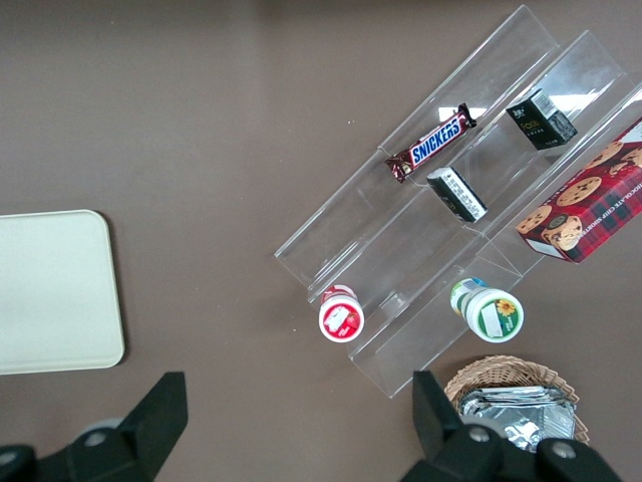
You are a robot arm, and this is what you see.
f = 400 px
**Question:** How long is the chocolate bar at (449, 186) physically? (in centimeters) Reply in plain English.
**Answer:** About 7.5cm.

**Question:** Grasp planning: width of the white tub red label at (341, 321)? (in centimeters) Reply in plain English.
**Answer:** I'd say 3.9cm.

